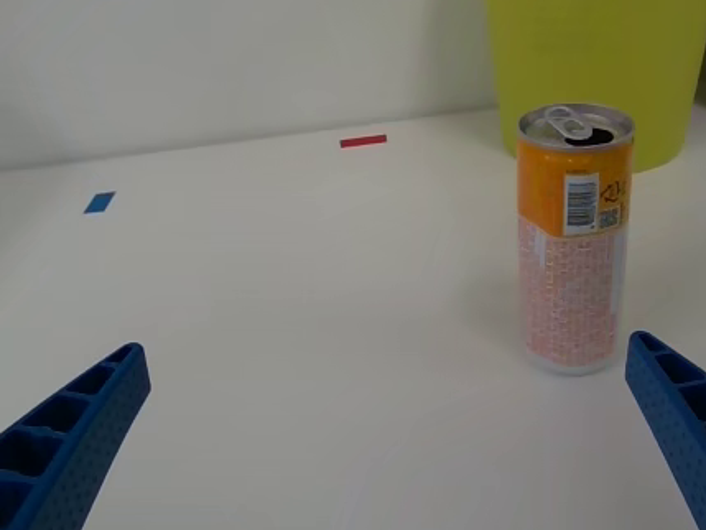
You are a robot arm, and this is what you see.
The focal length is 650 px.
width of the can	4.9 cm
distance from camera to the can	29.5 cm
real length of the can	13.5 cm
